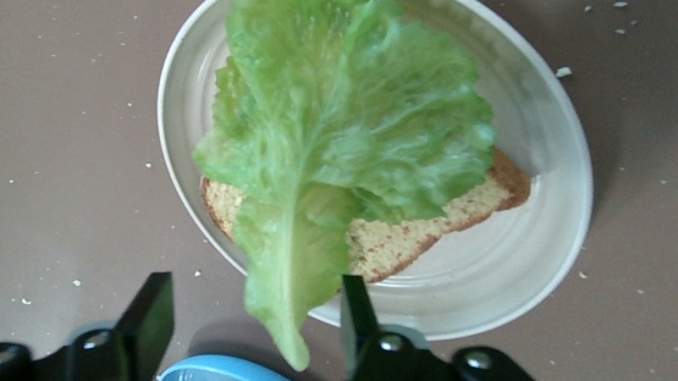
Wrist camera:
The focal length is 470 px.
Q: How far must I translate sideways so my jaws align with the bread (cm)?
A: 5.7 cm right
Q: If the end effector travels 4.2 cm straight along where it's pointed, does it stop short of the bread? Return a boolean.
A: true
